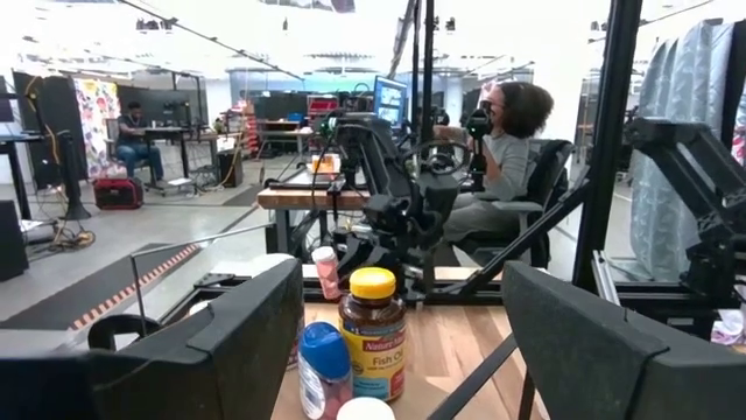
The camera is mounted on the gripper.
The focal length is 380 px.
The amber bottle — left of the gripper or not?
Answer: Yes
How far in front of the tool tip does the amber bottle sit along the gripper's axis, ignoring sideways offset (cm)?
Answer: 21.9 centimeters
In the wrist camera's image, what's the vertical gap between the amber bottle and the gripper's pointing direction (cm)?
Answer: Down: 18.8 centimeters
